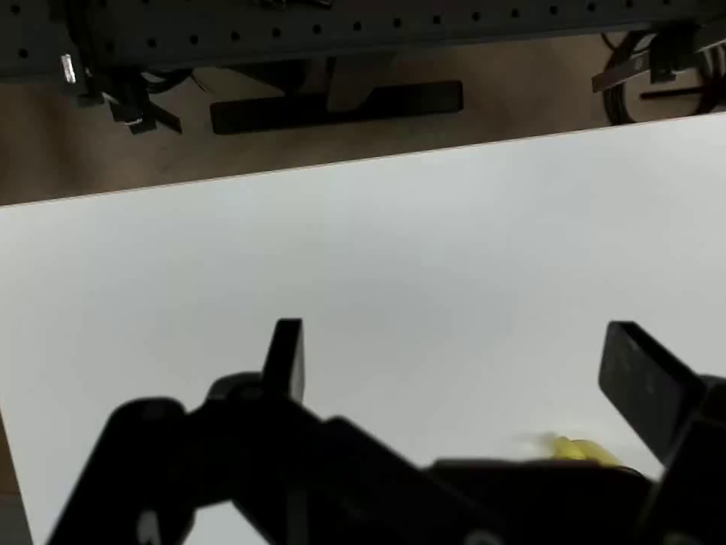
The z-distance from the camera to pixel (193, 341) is 66.3 cm.
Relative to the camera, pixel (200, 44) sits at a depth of 59.5 cm.
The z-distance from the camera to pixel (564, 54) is 142.0 cm.
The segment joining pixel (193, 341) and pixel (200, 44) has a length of 33.6 cm.
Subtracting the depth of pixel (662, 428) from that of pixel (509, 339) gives 57.4 cm.
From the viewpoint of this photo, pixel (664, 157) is 68.7 cm away.
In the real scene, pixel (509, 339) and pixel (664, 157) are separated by 29.1 cm, point to point.
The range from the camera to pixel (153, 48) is 59.3 cm.
